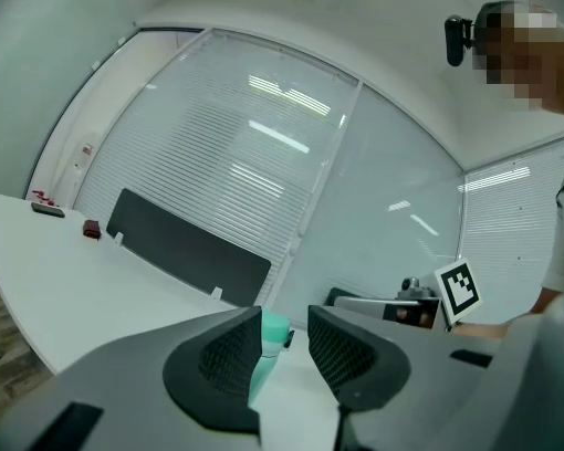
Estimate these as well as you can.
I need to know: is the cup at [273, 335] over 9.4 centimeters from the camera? Yes
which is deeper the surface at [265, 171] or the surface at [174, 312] The surface at [265, 171]
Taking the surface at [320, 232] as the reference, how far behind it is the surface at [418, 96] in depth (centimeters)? 22.9 centimeters
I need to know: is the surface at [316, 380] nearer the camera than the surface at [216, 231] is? Yes
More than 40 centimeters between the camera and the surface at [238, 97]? Yes
